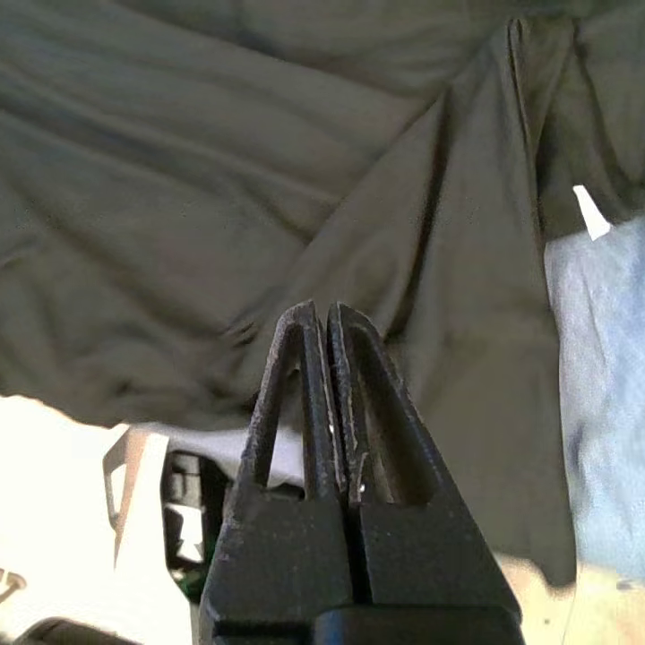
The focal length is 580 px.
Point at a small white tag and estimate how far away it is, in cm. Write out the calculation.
Pixel: (597, 222)
Endpoints: (575, 195), (603, 235)
Apparent size = sqrt((603 - 575)^2 + (235 - 195)^2) = 49 px
True size ≈ 2.5 cm
Depth = focal length * true size / apparent size = 580 * 2.5 / 49 = 29.6 cm
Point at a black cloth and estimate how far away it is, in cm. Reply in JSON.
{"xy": [150, 168], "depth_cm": 38.0}
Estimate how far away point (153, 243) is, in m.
0.395
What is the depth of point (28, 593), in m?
1.538
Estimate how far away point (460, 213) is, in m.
0.304
